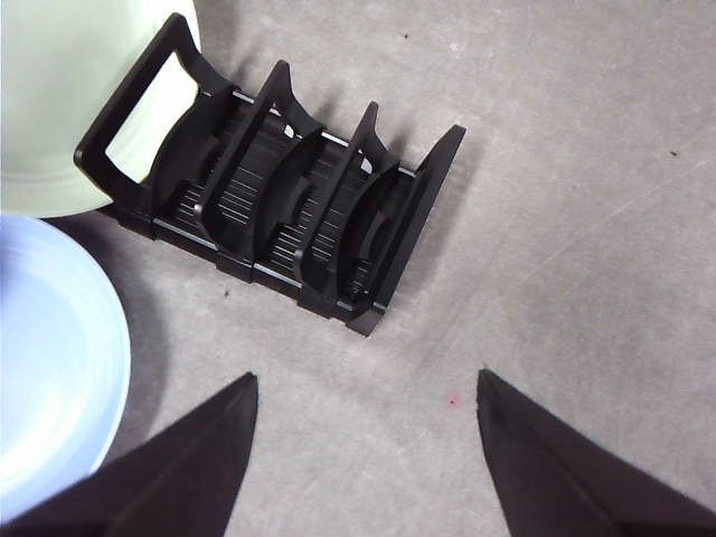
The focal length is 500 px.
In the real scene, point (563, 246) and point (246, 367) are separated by 233 millimetres, point to point.
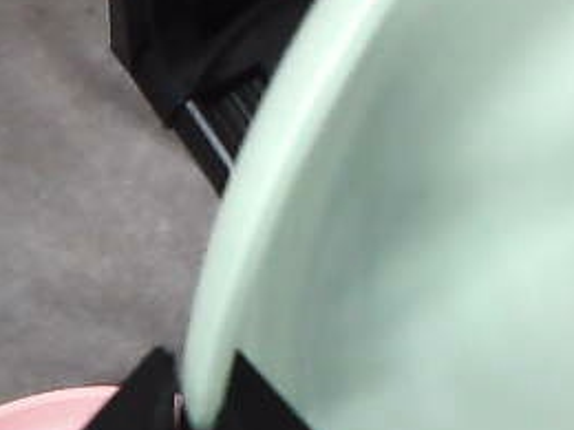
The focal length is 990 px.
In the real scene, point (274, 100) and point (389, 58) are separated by 27 millimetres, point to point.
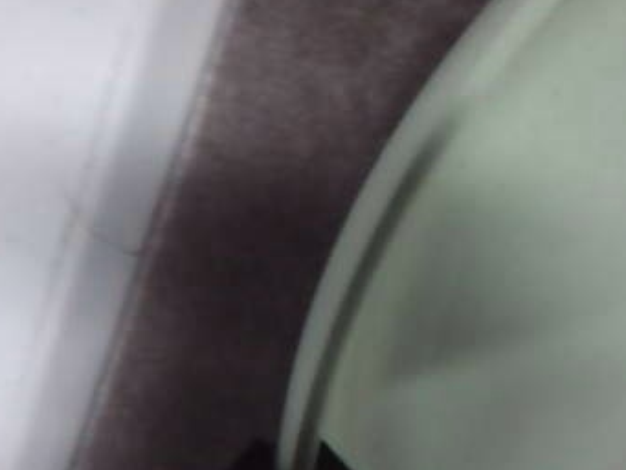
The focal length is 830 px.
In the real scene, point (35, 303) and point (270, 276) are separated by 48 millimetres, point to point.
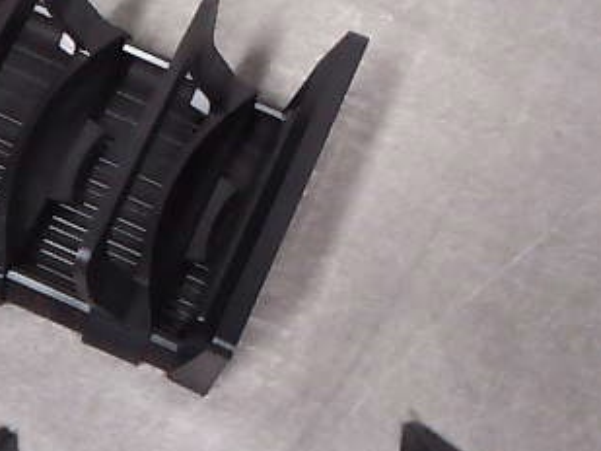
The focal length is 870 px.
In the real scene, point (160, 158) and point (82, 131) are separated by 32 millimetres, point to point.
